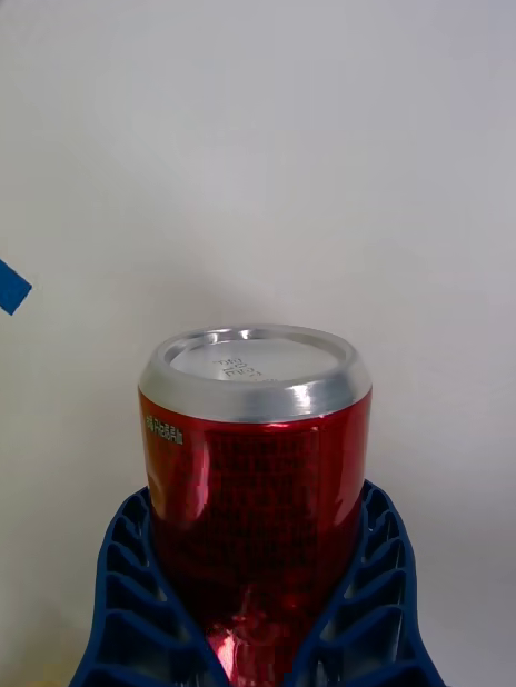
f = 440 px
- Let me check the distance from the surface at (53,466) to the surface at (227,28). Report lengths in centimeters. Roughly is fine. Format: JSON
- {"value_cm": 25}
- Where along the depth axis is the surface at (49,390), counting from the camera? Report lengths in centimeters. Roughly is fine. Format: JSON
- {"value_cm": 22}
- I want to know how far the surface at (22,101) is from the camera. Report lengths in centimeters. Roughly is fine. Format: JSON
- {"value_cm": 24}
- Along the optical axis, what's the offset from the surface at (420,497) to the surface at (227,28)? Report lengths in centimeters. Roughly is fine. Format: JSON
- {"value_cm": 4}
- what is distance of the surface at (53,466) to the camera
Report lengths in centimeters. Roughly is fine. Format: JSON
- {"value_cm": 21}
- Estimate the true distance between the surface at (22,101) and the surface at (420,497). Report lengths in centimeters. Roughly is fine. Format: JSON
- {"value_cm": 29}
